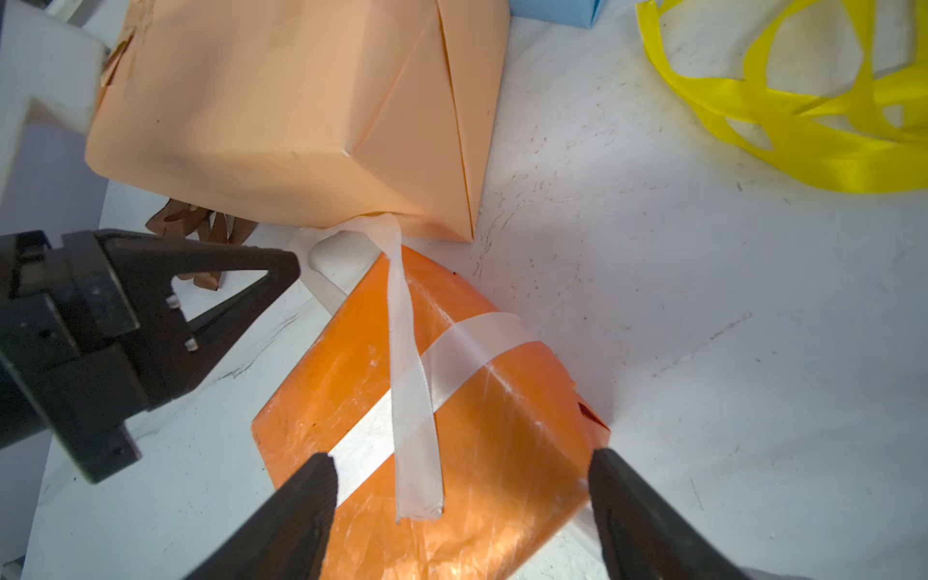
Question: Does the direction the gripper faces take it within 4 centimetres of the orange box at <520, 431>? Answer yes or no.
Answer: yes

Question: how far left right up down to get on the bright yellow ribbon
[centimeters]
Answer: right 16.7 centimetres, up 7.2 centimetres

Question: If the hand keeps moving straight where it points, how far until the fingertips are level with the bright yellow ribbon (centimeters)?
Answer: 9.7 centimetres

